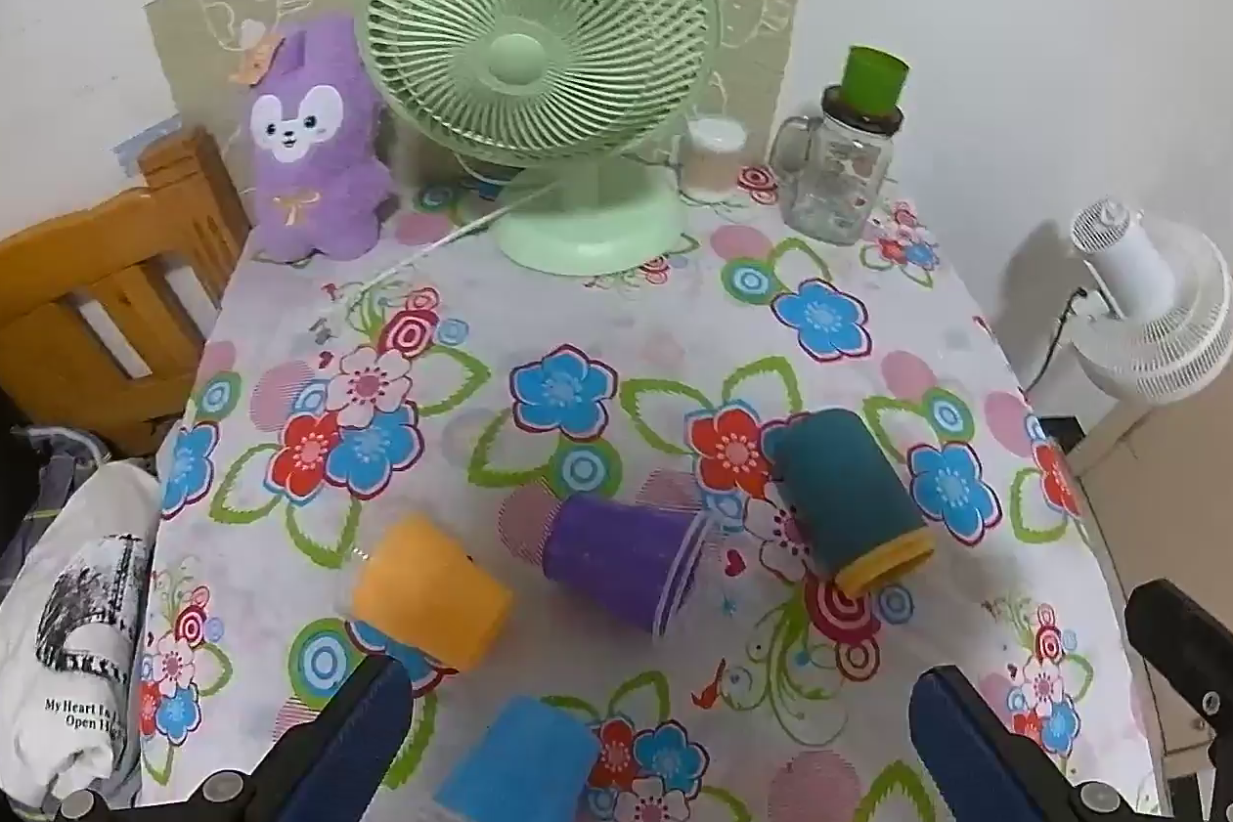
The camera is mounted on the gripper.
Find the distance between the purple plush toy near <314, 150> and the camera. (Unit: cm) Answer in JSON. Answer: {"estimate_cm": 37.2}
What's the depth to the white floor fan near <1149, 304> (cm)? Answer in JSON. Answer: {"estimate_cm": 55.1}
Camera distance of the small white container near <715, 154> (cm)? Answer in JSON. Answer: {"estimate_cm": 47.9}
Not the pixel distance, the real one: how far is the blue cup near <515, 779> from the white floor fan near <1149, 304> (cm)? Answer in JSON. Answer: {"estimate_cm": 84.5}
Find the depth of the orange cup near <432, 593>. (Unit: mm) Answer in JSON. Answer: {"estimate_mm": 280}
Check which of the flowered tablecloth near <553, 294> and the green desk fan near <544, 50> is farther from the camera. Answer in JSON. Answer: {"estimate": "flowered tablecloth"}
